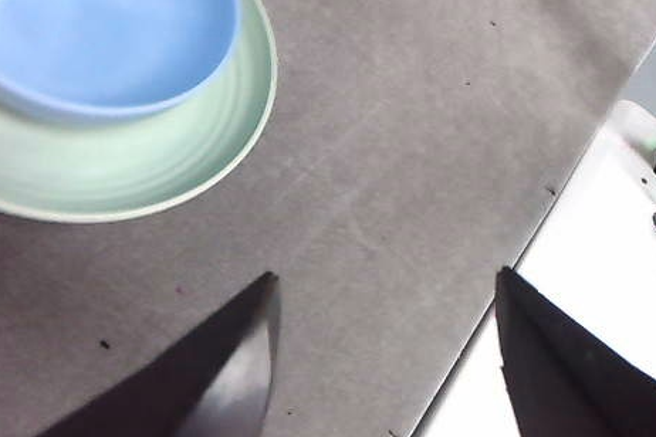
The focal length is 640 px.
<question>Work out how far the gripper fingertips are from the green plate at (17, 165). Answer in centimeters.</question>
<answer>26.6 cm.</answer>
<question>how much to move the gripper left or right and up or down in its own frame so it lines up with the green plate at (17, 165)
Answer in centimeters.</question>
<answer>18.2 cm to the left / 5.4 cm down.</answer>
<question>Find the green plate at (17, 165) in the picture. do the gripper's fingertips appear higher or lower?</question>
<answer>Lower.</answer>
